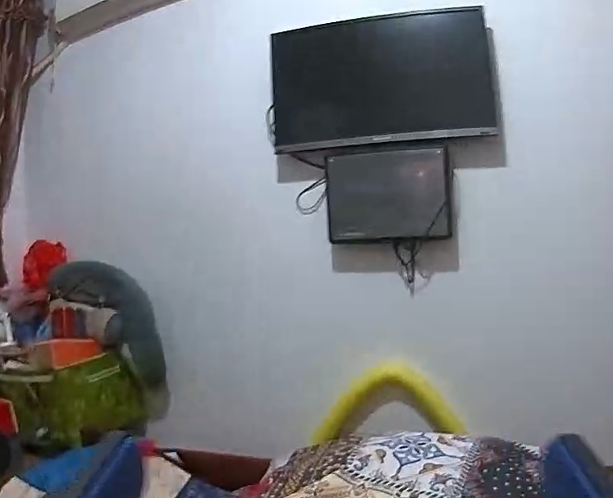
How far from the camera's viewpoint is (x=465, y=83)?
144.5 cm

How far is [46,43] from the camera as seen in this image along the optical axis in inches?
83.53

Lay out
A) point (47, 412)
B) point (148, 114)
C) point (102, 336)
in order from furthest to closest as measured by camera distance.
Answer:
point (148, 114)
point (102, 336)
point (47, 412)

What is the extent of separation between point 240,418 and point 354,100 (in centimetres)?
119.7

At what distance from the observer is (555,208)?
56.43 inches

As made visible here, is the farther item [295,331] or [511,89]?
[295,331]

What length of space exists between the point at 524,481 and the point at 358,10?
152.5cm

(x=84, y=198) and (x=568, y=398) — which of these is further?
(x=84, y=198)

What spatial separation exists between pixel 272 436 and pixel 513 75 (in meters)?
1.503

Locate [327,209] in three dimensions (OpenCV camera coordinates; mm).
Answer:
(67, -131, 1683)

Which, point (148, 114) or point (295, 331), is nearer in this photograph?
point (295, 331)

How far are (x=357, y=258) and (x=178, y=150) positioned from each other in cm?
79.8

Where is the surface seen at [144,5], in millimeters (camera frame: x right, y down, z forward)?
(-689, -1041, 1901)

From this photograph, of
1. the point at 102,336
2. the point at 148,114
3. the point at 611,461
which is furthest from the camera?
the point at 148,114

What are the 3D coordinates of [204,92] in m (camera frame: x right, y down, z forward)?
(-0.385, -0.593, 1.828)

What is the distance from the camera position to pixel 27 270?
2.051 m

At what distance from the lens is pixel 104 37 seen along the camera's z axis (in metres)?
2.003

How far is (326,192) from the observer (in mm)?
1605

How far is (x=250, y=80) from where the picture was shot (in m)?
1.764

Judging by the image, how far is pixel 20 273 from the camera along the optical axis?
6.908 feet

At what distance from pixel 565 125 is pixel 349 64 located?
711 mm

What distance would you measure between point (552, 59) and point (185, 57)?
4.352ft

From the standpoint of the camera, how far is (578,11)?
4.485 ft
